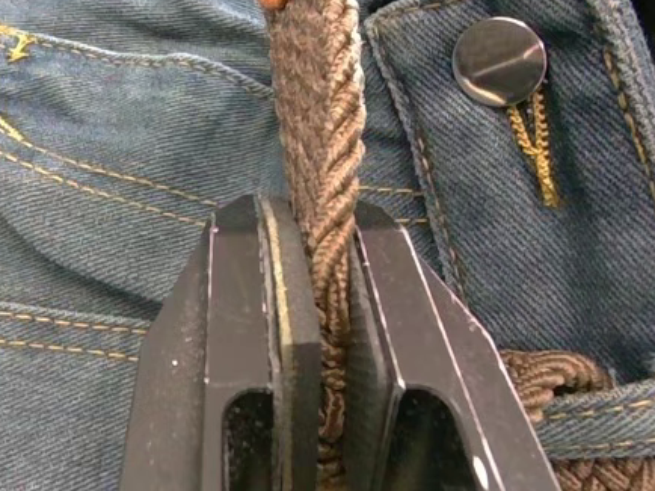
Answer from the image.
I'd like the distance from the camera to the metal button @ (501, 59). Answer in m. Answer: It's about 0.099 m away.
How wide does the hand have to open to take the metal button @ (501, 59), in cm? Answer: It's about 1.5 cm across.
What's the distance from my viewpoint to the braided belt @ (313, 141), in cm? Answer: 7.4 cm from the camera.
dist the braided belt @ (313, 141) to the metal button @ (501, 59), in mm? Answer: approx 46 mm
